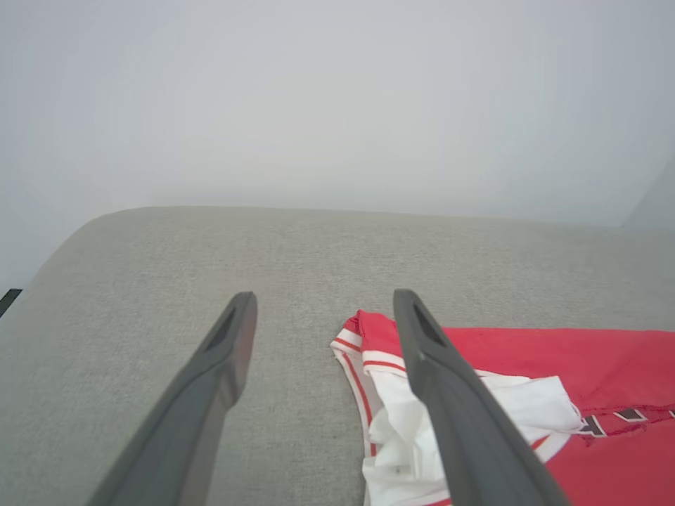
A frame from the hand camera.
is pixel (522, 294) behind the garment at (621, 393) depth-wise
True or false? -> true
Looking at this photo, what's the depth of pixel (616, 322), in cm? Leave out the unit. -> 34.3
How much distance separates the camera from pixel (281, 482), in cm? Leave out the unit. -> 22.4
Could you figure out which of pixel (620, 263) and pixel (323, 82) is farther away? -> pixel (323, 82)
Would you say pixel (608, 58) sits under 20 cm away from the camera? True or false? -> false
If I'm looking through this camera, how far away is pixel (278, 96), in cm? Leave out the unit. -> 52.5
I'm wondering how far the garment at (621, 393) is from pixel (620, 263). Give it in cm. Leave out the unit. -> 22.1
